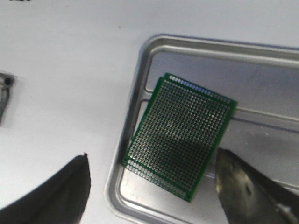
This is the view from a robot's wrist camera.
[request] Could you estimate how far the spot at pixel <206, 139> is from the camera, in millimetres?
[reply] 175 mm
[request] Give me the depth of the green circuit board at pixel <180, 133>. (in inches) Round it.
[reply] 7 in
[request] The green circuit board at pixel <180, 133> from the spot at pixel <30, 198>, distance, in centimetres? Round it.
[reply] 12 cm
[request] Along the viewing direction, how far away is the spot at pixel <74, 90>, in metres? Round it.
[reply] 0.22 m
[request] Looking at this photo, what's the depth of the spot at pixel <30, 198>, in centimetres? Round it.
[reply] 8 cm
